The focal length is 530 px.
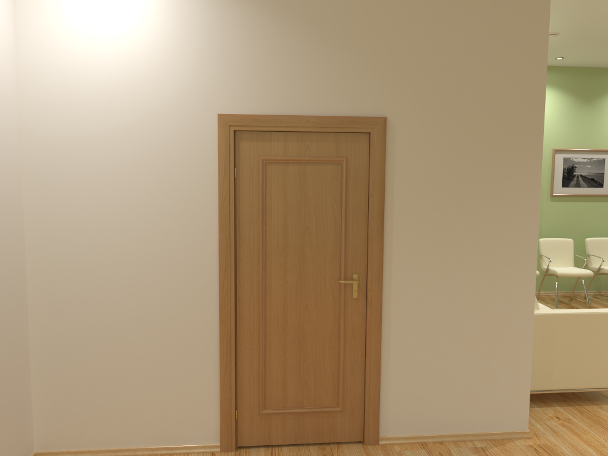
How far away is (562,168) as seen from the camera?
7.72 metres

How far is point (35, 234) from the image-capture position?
3.12 m

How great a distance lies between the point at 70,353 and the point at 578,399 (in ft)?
12.4

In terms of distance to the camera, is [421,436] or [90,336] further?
[421,436]

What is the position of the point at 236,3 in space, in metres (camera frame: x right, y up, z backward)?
(-0.40, 1.32, -3.10)

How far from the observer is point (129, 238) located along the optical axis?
3.18 m

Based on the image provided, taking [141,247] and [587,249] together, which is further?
[587,249]

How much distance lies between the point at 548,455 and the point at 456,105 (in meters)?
2.29

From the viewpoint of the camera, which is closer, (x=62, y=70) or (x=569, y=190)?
(x=62, y=70)

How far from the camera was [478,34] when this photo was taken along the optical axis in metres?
3.27

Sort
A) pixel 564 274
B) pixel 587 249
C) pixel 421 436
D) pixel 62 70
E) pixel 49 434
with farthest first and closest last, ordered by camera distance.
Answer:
pixel 587 249 → pixel 564 274 → pixel 421 436 → pixel 49 434 → pixel 62 70

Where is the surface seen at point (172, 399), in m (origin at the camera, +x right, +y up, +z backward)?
(-0.82, -1.07, -3.30)

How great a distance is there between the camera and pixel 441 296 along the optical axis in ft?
11.2

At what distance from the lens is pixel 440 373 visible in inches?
136

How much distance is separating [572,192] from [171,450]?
6825 millimetres

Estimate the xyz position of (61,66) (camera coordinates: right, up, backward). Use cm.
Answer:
(-140, 93, -304)

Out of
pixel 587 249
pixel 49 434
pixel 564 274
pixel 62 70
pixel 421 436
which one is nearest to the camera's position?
pixel 62 70

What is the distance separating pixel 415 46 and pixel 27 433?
331 centimetres

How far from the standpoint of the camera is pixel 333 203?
3290 millimetres

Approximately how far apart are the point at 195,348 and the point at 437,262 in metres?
1.63

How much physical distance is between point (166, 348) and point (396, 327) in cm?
146

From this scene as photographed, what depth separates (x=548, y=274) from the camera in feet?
25.8

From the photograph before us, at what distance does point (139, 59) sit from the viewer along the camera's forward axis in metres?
3.08
